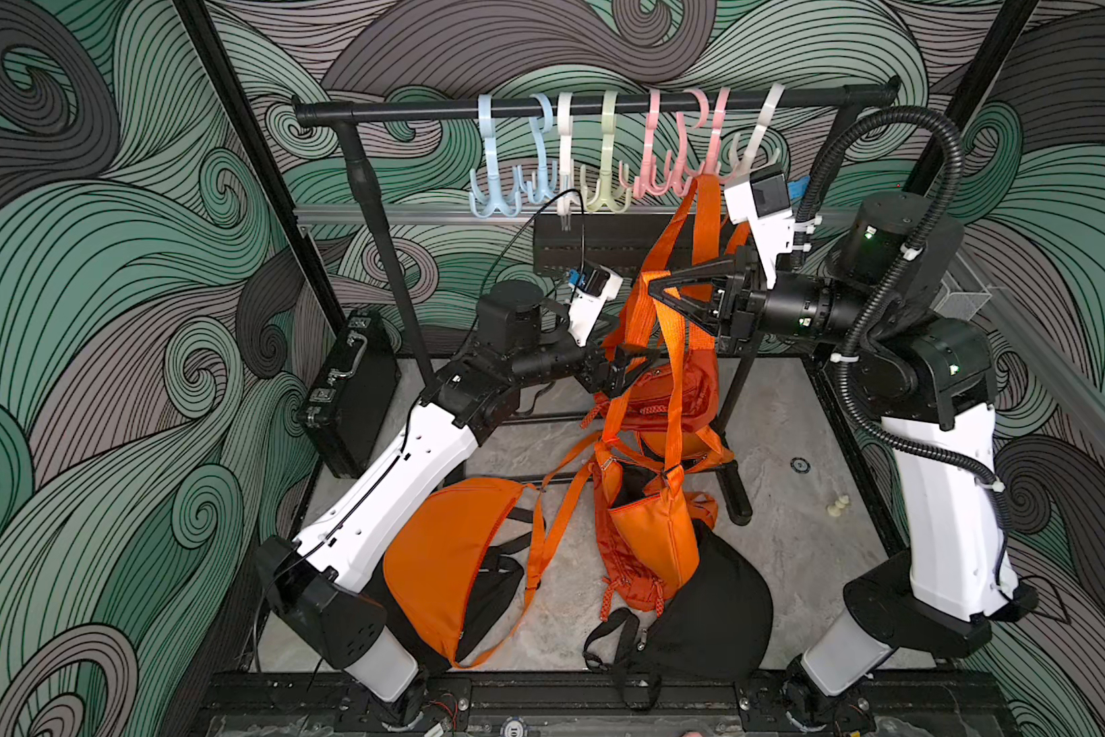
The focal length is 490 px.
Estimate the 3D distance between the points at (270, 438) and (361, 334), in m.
0.262
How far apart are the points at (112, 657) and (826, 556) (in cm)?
109.8
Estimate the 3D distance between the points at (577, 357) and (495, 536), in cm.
48.9
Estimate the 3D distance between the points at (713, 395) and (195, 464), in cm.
80.0
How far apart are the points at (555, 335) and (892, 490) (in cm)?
86.0
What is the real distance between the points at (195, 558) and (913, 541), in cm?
94.2
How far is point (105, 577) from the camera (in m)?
0.605
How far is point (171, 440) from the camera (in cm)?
70.9
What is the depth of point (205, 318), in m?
0.775
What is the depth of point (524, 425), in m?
1.099
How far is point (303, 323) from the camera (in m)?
1.055
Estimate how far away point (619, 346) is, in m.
0.569
